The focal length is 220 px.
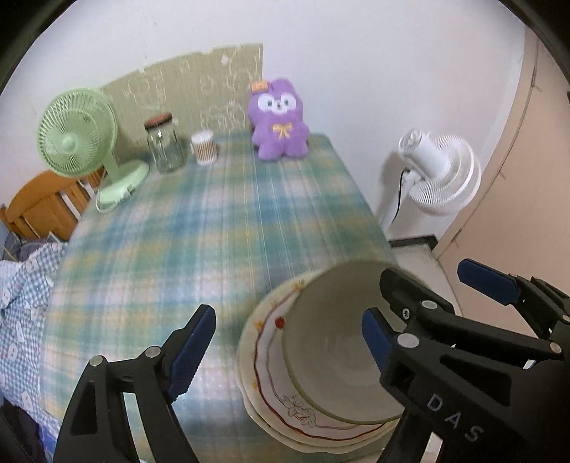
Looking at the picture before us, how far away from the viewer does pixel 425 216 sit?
40.42 inches

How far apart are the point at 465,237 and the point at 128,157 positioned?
1.568 meters

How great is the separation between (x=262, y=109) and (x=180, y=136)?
270 millimetres

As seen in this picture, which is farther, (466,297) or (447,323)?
(466,297)

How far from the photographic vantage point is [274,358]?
0.200m

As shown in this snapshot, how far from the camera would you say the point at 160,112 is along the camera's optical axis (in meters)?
0.444

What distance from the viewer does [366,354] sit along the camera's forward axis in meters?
0.155

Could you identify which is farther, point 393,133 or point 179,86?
point 393,133

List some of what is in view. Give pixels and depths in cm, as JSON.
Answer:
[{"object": "tablecloth", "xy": [200, 221], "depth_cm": 37.0}]

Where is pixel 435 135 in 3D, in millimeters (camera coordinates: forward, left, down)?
(611, -566, -428)

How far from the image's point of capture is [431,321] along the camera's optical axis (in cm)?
6.6

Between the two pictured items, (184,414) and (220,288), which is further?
(220,288)

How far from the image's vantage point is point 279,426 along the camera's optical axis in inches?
6.21

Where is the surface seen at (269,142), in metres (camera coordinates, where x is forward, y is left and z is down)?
(0.453, 0.041, -0.238)

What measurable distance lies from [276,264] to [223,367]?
0.162 m

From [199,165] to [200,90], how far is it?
0.213 meters

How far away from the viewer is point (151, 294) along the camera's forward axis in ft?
0.927

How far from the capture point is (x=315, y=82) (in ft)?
1.515
